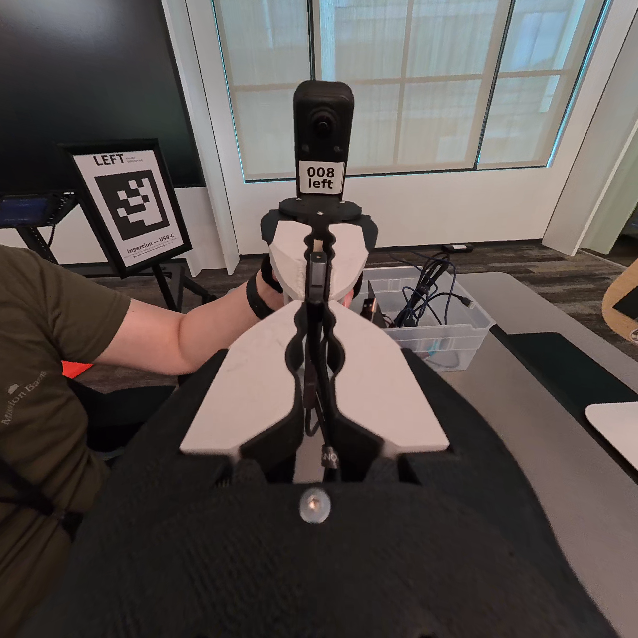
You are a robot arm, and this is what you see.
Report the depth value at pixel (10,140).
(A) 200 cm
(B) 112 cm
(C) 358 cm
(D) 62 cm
(B)
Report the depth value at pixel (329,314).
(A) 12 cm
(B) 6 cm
(A)
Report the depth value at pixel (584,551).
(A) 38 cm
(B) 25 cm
(B)
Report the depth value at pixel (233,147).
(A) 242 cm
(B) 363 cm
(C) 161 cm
(A)
